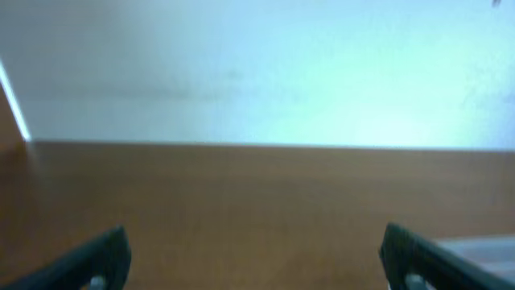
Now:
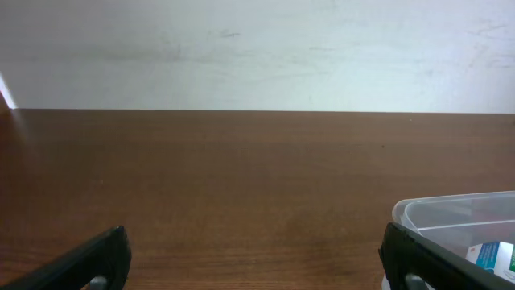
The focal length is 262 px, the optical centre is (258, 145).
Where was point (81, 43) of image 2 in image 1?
[97, 80]
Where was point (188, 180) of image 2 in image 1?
[191, 214]
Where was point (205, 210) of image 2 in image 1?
[207, 246]
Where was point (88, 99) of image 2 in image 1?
[100, 130]
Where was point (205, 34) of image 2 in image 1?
[213, 73]
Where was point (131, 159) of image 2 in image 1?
[137, 192]
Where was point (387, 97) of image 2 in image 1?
[387, 133]
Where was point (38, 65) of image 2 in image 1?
[56, 99]
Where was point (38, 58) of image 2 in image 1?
[57, 92]
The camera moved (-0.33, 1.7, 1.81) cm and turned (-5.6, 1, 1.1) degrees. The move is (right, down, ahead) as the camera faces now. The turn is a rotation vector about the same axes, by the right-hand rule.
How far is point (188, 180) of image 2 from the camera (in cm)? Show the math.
In image 1: (191, 214)
Lens distortion: small
Corrected for the turn = (191, 214) rotated by (5.6, -1, -1.1) degrees = (189, 189)
Parallax in y = 189 - 180 = 9 px, too small to triangulate
Depth ≈ 39.6 cm
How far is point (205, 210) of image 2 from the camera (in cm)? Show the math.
In image 1: (207, 246)
Lens distortion: small
Corrected for the turn = (207, 246) rotated by (5.6, -1, -1.1) degrees = (206, 219)
Parallax in y = 219 - 210 = 9 px, too small to triangulate
Depth ≈ 34.1 cm
